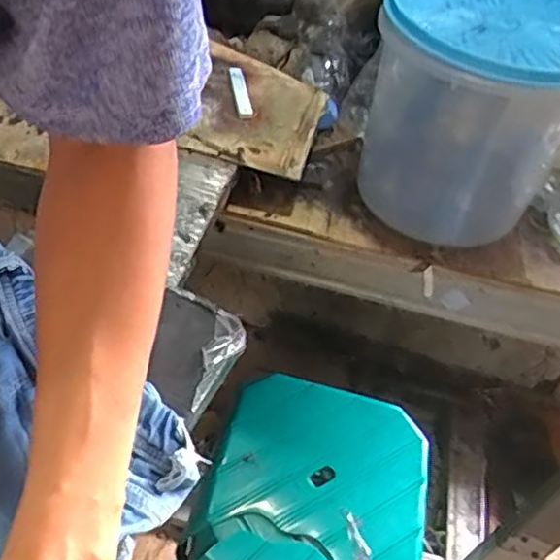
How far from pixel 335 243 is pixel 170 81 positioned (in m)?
0.376

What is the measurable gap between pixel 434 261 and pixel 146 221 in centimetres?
36.5

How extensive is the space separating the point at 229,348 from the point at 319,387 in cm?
48.9

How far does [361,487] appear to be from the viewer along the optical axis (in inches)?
34.55

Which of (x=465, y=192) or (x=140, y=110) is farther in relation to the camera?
(x=465, y=192)

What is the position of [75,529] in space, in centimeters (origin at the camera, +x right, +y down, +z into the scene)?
(-10.7, 13.1, 33.2)

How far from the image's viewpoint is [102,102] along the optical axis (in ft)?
0.990

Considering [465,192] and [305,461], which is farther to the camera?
[305,461]

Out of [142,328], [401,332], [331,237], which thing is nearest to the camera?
[142,328]

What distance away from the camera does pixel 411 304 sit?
70.0cm

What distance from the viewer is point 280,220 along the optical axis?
653 millimetres

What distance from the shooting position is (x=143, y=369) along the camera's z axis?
1.186 ft

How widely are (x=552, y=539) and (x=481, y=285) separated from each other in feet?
1.832

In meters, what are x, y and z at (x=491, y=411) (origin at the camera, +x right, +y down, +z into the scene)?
(0.437, 0.273, 1.407)

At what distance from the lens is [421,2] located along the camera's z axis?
57.1cm

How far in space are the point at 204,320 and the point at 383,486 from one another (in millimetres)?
496

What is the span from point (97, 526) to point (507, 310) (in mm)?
464

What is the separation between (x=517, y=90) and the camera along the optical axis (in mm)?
533

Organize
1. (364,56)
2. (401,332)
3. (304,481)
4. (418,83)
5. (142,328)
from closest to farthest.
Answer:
1. (142,328)
2. (418,83)
3. (364,56)
4. (304,481)
5. (401,332)

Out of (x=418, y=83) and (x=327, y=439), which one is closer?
(x=418, y=83)

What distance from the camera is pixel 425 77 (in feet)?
1.783

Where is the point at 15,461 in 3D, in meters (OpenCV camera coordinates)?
(-0.161, 0.110, 0.381)

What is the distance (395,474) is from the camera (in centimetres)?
88.7
